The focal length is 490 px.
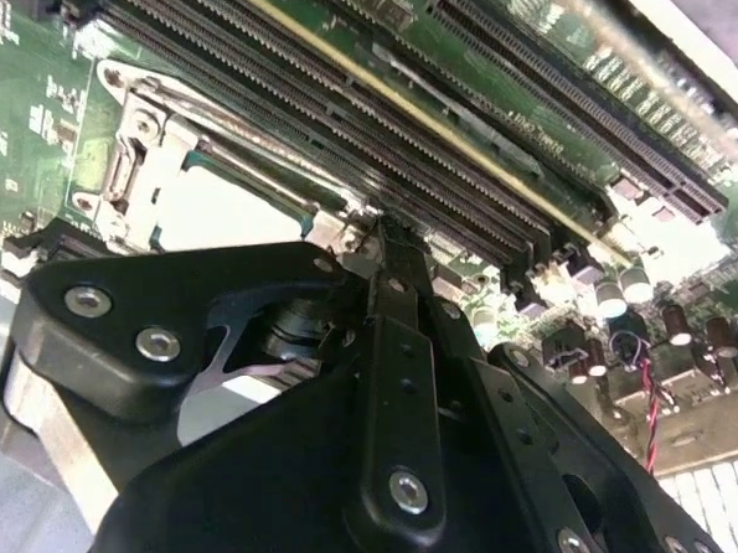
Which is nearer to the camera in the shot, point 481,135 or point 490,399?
point 490,399

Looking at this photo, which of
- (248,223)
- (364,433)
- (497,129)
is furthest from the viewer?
(248,223)

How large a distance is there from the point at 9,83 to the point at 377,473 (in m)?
0.15

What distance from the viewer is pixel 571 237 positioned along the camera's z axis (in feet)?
0.44

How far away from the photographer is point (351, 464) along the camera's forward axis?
67 mm

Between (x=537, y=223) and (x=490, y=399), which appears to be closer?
(x=490, y=399)

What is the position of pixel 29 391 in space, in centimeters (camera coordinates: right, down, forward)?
(-4.9, 1.7, 7.0)

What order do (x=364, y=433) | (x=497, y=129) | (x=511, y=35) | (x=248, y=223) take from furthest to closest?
(x=248, y=223), (x=497, y=129), (x=511, y=35), (x=364, y=433)

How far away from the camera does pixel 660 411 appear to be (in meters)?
0.18

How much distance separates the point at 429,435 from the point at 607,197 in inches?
3.63

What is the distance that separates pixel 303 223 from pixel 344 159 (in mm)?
26

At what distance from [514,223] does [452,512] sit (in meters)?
0.09

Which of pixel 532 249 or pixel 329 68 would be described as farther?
pixel 532 249

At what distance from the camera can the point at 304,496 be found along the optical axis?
0.06 meters

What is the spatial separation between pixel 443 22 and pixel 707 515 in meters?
0.16

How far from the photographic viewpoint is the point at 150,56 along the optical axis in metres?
0.13

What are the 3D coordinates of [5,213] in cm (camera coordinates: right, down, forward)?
(-13.7, -2.4, 18.0)

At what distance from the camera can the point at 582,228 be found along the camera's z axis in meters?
0.13

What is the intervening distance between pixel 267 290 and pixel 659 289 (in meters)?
0.13

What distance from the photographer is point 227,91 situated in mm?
128

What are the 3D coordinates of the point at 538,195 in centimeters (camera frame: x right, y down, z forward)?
(4.5, -2.2, 13.1)

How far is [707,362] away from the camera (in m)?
0.16

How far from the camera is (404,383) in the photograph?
0.08 m
